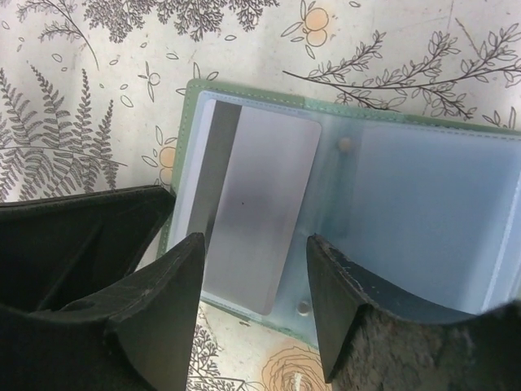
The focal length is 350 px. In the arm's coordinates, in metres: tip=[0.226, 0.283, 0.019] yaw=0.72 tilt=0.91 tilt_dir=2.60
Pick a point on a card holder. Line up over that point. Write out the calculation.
Card holder: at (425, 197)
Going straight down, the gripper lands at: (260, 241)
Gap right in the picture ≈ 0.066 m
Gap up in the picture ≈ 0.019 m
Picture right, in the arm's axes = (cos(yaw), sin(yaw)) = (cos(0.72), sin(0.72)) = (0.752, 0.659)
Picture up, in the arm's axes = (-sin(yaw), cos(yaw)) = (-0.659, 0.752)
Move = gap right * picture right + gap up * picture up = 0.066 * (0.752, 0.659) + 0.019 * (-0.659, 0.752) = (0.037, 0.058) m
Target = tip + move = (0.226, 0.283) + (0.037, 0.058) = (0.263, 0.341) m
Length of the move = sqrt(0.037^2 + 0.058^2) = 0.069 m
Lined up before moving (within 0.02 m)? 0.069 >= 0.02, so no
